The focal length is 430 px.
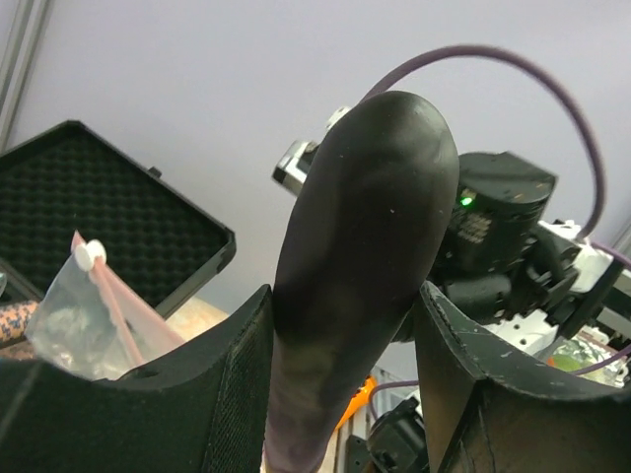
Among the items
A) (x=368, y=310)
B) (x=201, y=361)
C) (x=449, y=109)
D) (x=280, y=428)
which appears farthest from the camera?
(x=449, y=109)

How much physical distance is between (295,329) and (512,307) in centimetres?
22.0

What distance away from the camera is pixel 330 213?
11.6 centimetres

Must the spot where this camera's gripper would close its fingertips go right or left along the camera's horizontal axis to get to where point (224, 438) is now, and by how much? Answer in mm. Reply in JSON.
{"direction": "left", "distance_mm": 28}

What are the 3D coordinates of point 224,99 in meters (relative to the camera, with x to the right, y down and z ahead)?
(-0.148, -0.226, 0.712)

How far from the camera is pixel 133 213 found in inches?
23.38

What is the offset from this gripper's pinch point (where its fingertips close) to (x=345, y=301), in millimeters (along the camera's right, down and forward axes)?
(-2, 0, -22)

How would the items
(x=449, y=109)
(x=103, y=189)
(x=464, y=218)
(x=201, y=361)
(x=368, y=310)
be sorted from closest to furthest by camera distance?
1. (x=201, y=361)
2. (x=368, y=310)
3. (x=464, y=218)
4. (x=103, y=189)
5. (x=449, y=109)

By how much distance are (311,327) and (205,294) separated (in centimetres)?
72.3

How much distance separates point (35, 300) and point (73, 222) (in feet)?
0.40

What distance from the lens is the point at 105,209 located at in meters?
0.59

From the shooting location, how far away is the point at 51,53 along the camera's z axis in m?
0.73

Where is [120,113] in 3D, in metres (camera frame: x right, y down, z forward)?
(-0.328, -0.208, 0.744)

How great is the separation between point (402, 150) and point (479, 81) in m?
0.63

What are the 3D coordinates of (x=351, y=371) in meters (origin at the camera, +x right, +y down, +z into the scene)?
(0.013, 0.046, 0.145)

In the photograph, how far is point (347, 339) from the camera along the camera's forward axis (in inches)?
5.33

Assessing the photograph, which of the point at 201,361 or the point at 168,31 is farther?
the point at 168,31

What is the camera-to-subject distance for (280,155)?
0.73 metres

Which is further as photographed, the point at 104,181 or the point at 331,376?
the point at 104,181

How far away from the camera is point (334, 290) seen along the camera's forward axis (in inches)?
4.95

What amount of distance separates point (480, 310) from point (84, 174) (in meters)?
0.57

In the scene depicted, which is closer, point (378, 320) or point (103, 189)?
point (378, 320)

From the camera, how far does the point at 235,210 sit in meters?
0.77

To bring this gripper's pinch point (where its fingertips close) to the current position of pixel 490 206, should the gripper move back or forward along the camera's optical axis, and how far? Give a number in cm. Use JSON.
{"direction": "forward", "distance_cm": 7.2}

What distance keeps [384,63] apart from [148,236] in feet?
1.42

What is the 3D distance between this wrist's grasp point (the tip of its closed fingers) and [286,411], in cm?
5.4

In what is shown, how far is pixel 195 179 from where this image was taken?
76.1 cm
